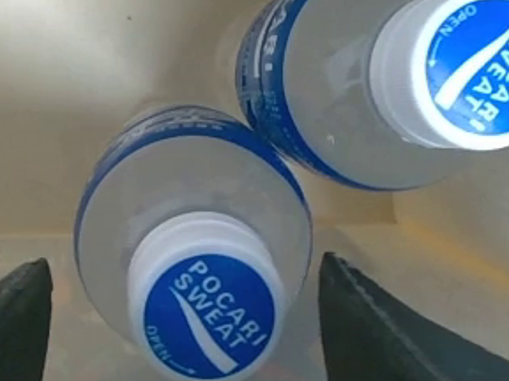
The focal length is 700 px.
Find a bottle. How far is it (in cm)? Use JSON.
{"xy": [193, 237], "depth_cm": 12.8}
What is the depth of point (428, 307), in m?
0.226
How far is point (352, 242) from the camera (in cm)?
30.1
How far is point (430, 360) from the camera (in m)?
0.089
